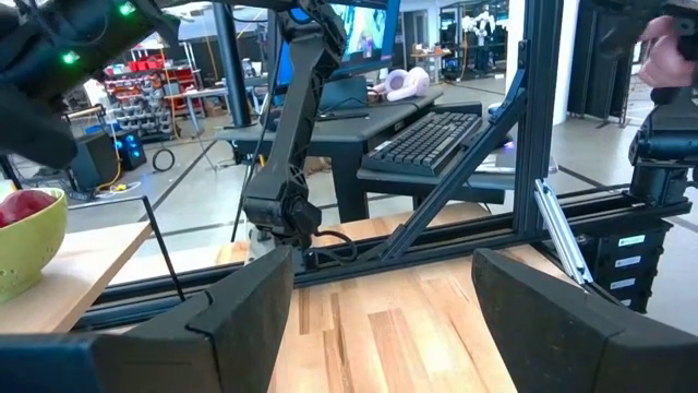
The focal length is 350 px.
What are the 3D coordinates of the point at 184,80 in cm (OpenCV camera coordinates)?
(-209.8, -149.9, 440.3)

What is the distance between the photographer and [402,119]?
90.6cm

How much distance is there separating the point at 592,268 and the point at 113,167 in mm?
4305

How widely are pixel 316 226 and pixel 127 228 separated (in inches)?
9.48

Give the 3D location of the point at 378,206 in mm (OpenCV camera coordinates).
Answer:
(61, 16, 803)

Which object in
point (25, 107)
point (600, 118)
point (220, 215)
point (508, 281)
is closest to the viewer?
point (508, 281)

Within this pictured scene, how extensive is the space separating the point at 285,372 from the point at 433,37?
4.484m

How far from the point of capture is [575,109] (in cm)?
403.0

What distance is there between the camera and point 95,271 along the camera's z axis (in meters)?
0.341

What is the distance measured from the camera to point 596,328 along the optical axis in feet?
0.198

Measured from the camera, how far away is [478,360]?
36.6 centimetres

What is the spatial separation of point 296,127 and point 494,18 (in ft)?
14.672

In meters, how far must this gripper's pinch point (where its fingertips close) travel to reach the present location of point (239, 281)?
0.046

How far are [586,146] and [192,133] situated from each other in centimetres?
463.0

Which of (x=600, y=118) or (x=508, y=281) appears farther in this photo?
(x=600, y=118)

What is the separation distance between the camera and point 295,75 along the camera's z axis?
512mm

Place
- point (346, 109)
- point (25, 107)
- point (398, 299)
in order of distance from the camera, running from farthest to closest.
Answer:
point (346, 109) → point (398, 299) → point (25, 107)

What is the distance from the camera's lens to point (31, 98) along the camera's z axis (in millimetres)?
269

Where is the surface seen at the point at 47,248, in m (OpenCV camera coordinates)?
(-0.276, 0.044, 0.316)

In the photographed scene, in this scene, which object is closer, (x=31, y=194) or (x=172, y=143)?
(x=31, y=194)

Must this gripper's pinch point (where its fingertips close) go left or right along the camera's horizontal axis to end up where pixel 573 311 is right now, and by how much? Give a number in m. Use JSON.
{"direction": "right", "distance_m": 0.032}

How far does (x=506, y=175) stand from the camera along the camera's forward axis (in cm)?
62.9

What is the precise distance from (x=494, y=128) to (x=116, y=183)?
4256mm

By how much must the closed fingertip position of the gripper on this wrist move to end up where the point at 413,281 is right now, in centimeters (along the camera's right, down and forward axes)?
(7.7, 9.6, 39.0)

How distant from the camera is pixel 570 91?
399.4 cm

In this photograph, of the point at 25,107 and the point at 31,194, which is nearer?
the point at 25,107

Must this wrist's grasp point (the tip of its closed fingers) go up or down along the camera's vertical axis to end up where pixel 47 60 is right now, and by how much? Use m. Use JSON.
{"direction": "up", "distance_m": 0.125}
